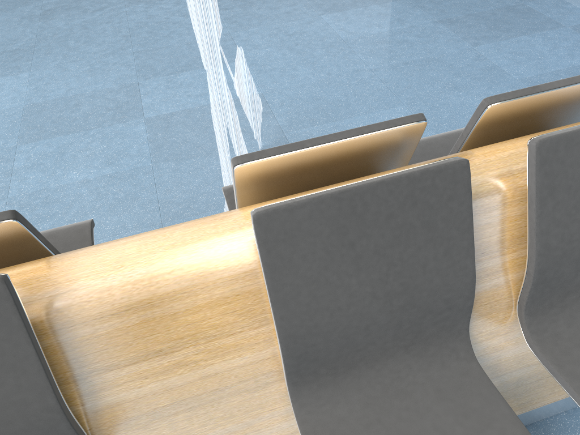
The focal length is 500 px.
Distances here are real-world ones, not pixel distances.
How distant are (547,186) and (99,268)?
3.36 ft

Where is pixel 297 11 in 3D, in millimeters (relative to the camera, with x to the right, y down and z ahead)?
(58, -1679, 4086)

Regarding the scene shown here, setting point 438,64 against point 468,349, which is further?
point 438,64

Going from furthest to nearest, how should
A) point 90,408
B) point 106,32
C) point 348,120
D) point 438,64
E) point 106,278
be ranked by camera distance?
point 106,32
point 438,64
point 348,120
point 90,408
point 106,278

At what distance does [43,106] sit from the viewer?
323cm

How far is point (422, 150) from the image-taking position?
6.30ft

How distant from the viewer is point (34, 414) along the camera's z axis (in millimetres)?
1034

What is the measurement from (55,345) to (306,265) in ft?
1.83

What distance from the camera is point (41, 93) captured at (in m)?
3.36

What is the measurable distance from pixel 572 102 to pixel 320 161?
2.39ft

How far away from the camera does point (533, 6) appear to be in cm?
381

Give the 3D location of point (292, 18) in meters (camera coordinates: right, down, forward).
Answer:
(0.02, -1.58, 3.98)

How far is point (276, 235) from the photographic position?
1034mm

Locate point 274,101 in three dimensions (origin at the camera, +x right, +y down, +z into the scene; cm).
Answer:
(-10, -71, 307)

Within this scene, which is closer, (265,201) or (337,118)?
(265,201)

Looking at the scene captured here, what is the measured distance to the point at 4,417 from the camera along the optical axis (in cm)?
102

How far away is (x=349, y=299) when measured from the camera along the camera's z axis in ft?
3.70

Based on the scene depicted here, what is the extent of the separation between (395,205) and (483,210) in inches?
11.1

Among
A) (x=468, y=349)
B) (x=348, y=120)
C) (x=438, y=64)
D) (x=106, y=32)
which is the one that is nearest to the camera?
(x=468, y=349)

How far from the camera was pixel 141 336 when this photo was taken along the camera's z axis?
3.65ft

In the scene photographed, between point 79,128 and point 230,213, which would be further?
point 79,128

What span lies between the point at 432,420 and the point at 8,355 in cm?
93

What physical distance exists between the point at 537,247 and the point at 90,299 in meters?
1.03
